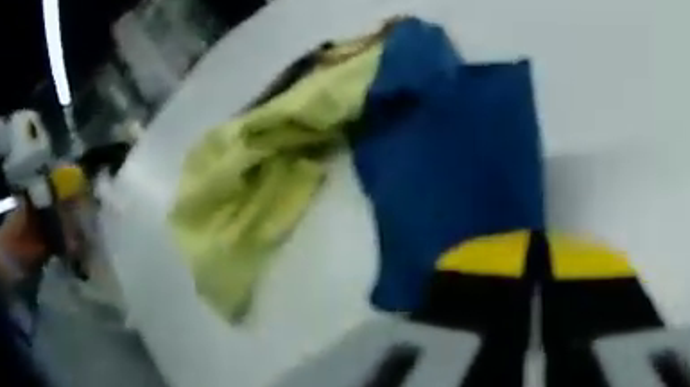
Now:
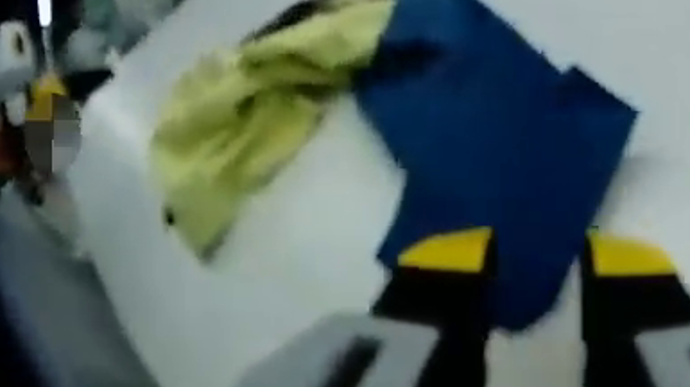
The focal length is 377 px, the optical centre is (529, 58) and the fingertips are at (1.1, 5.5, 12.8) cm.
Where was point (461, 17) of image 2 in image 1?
[439, 60]
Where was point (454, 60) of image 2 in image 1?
[434, 103]
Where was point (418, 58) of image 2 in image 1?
[404, 106]
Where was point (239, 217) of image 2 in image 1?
[260, 279]
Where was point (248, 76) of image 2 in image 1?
[249, 145]
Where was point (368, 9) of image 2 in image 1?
[356, 63]
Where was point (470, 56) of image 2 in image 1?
[448, 98]
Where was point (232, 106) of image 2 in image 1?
[238, 177]
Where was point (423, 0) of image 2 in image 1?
[406, 47]
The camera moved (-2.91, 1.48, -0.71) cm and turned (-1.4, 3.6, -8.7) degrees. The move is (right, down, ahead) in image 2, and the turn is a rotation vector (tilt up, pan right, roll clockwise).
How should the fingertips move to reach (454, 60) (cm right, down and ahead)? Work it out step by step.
Same point in image 1: (434, 103)
Lens distortion: small
With the camera's turn undone = (434, 103) rotated by (1.4, -3.6, 8.7) degrees = (404, 78)
Parallax in x = 404 − 454 = -50 px
Pixels from centre = 404 − 529 = -125 px
Depth = (focal length × move right − pixels from centre × move ahead) / parallax = (377 × (-2.91) − (-125) × (-0.71)) / (-50) = (-1097.07 − 88.75) / (-50) = -1185.82 / (-50) = 23.7 cm
Right of the camera = (x − centre x) × depth / focal length = (454 − 529) × 23.7 / 377 = -4.7 cm
Down from the camera = (y − centre y) × depth / focal length = (60 − 58) × 23.7 / 377 = 0.1 cm
Offset = (right, down, depth) − fingertips = (-4.7, 0.1, 23.7) − (1.1, 5.5, 12.8) = (-5.8, -5.4, 10.9) cm
Would the fingertips close on that exact spot? no
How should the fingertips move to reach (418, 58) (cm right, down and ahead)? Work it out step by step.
Same point in image 1: (404, 106)
Lens distortion: small
With the camera's turn undone = (404, 106) rotated by (1.4, -3.6, 8.7) degrees = (372, 76)
Parallax in x = 372 − 418 = -46 px
Pixels from centre = 372 − 529 = -157 px
Depth = (focal length × move right − pixels from centre × move ahead) / parallax = (377 × (-2.91) − (-157) × (-0.71)) / (-46) = (-1097.07 − 111.47) / (-46) = -1208.54 / (-46) = 26.3 cm
Right of the camera ≈ -8.0 cm
Down from the camera ≈ 0.0 cm
Offset = (right, down, depth) − fingertips = (-8.0, 0.0, 26.3) − (1.1, 5.5, 12.8) = (-9.1, -5.5, 13.5) cm
Would the fingertips close on that exact spot? no
